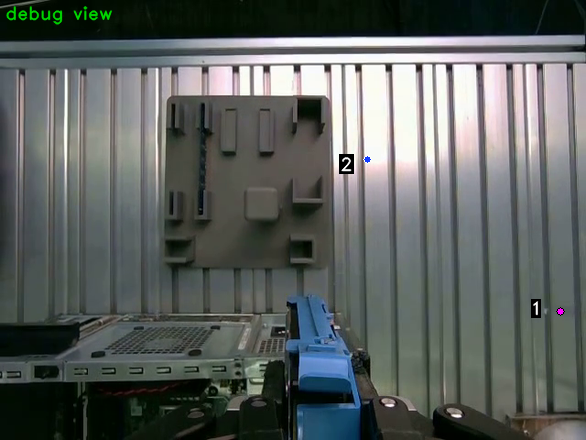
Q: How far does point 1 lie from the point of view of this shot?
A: 46.2 cm.
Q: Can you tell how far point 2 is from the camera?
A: 46.5 cm.
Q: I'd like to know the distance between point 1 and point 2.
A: 31.8 cm.
